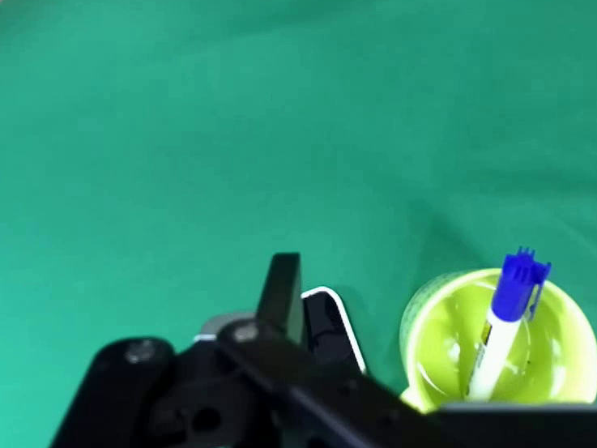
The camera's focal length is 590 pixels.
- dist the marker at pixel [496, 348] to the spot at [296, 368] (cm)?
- Somewhere around 20.0 centimeters.
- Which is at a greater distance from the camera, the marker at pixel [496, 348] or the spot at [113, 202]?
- The spot at [113, 202] lies farther out.
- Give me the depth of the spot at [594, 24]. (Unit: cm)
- It's roughly 35.8 centimeters from the lens.
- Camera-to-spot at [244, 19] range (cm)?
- 38.6 centimeters.
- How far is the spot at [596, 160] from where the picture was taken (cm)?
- I'd say 35.2 centimeters.
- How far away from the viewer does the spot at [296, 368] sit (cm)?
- Depth: 10.1 centimeters.
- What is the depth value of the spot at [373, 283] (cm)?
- It's 36.2 centimeters away.
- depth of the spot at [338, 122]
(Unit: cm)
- Roughly 37.3 centimeters from the viewpoint.
